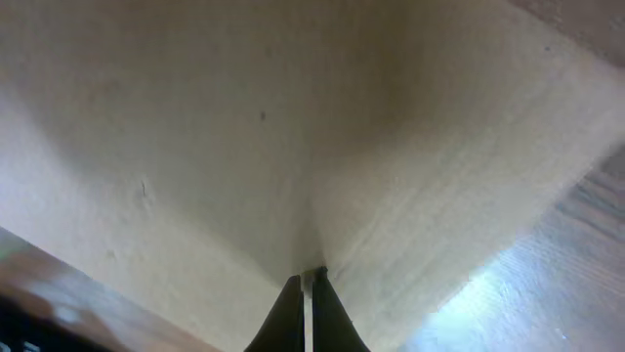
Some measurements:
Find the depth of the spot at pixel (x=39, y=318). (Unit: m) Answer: 0.324 m.
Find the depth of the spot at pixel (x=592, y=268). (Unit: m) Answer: 0.183 m.
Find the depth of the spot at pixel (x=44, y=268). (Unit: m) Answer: 0.290 m.
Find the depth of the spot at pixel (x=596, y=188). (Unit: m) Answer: 0.165 m.
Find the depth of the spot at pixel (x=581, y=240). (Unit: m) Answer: 0.178 m.
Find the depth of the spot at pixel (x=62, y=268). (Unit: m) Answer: 0.284 m.
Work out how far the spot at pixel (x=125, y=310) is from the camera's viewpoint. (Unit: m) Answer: 0.289 m.
